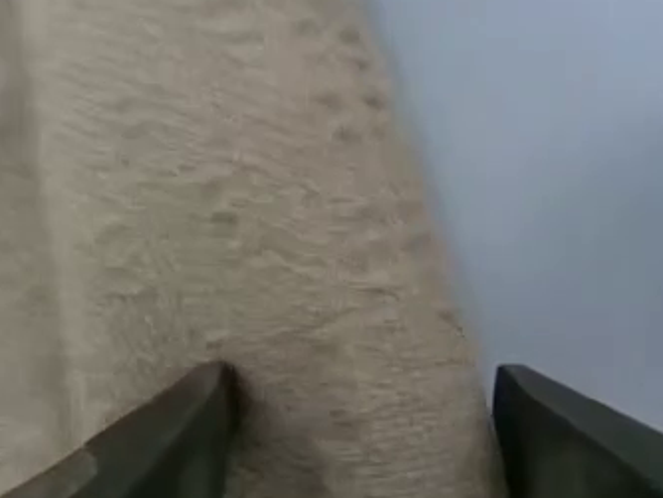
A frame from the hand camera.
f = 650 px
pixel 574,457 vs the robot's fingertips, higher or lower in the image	lower
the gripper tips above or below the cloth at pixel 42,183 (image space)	below
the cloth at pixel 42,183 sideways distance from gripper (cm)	6.1 to the left
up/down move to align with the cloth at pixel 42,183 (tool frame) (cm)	3.2 up
